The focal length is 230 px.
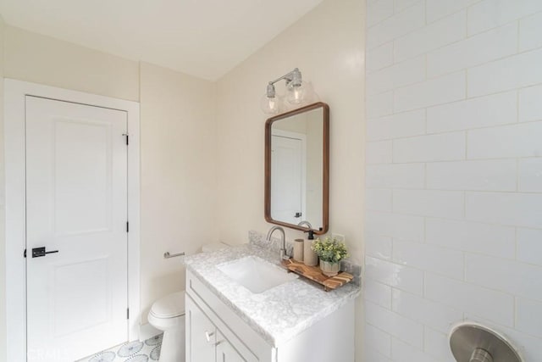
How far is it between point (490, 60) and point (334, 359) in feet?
4.24

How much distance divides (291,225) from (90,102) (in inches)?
70.5

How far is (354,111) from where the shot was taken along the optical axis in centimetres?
113

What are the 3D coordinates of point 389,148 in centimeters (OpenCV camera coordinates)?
(52, -14, 100)

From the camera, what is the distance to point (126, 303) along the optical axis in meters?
1.90

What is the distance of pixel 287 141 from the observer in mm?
1492

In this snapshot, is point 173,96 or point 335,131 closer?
point 335,131

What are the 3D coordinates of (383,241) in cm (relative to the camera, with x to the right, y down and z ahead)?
(51, 27, 102)

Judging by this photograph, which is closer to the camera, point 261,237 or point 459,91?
point 459,91

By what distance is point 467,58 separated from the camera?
787mm

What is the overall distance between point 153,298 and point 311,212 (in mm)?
1700

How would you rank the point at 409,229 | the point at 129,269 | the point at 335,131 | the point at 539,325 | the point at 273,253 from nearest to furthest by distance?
the point at 539,325 → the point at 409,229 → the point at 335,131 → the point at 273,253 → the point at 129,269

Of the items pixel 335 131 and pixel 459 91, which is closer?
pixel 459 91

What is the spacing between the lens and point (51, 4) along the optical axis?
1.33 metres

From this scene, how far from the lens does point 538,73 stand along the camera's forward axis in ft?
2.18

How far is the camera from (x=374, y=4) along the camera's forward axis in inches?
41.3

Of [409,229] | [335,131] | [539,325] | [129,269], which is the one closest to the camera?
[539,325]

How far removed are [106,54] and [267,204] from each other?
177cm

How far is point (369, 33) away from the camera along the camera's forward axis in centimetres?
107

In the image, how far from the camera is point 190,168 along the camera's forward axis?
2.21 metres

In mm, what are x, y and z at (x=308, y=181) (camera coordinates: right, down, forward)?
(224, 0, 1342)

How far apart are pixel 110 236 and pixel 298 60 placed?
6.41 feet

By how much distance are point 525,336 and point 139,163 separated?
2368mm
